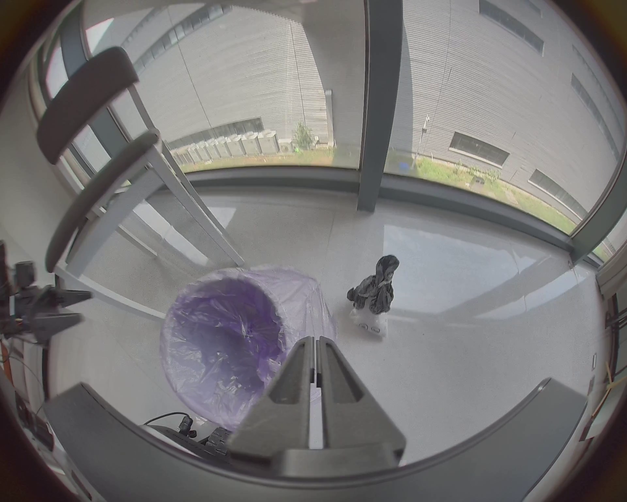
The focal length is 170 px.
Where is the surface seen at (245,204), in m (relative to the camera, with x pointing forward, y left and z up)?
(0.658, 0.275, 0.199)

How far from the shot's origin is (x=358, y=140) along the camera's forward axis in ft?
1.634

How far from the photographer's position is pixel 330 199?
1.988ft

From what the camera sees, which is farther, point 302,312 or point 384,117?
point 384,117

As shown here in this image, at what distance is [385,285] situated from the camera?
29.8 centimetres

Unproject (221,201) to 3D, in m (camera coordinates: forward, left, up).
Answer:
(0.701, 0.413, 0.237)

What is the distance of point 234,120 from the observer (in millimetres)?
521

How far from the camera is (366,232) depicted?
517 mm

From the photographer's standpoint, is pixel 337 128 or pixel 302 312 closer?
pixel 302 312

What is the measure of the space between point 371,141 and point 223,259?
571mm

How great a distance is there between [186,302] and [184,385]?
0.130 metres

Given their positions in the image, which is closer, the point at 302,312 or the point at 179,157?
the point at 302,312

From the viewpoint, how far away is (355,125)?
17.98 inches

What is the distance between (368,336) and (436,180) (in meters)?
0.610

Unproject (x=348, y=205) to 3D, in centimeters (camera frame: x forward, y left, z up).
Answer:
(58.0, -12.9, 16.9)

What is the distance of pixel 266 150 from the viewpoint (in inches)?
24.96

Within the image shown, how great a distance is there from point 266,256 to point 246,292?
274mm

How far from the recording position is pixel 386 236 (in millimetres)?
500

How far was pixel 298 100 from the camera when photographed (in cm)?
42.6

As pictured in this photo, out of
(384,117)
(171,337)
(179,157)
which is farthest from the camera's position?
(179,157)

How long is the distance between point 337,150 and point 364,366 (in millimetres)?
677

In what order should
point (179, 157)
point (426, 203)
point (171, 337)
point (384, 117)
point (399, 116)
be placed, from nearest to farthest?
point (171, 337) → point (384, 117) → point (399, 116) → point (426, 203) → point (179, 157)

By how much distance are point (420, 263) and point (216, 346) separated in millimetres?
540
